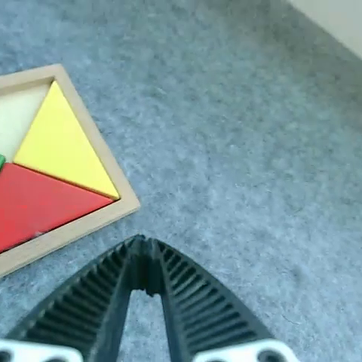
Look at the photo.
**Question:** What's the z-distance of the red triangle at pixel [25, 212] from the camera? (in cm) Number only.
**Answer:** 19

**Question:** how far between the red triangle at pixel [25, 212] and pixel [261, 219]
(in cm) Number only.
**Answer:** 17

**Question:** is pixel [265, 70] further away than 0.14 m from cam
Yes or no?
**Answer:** Yes

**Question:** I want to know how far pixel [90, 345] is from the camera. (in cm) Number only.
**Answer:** 8

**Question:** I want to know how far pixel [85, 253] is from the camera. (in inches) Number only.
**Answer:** 8

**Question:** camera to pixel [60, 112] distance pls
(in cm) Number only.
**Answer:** 23

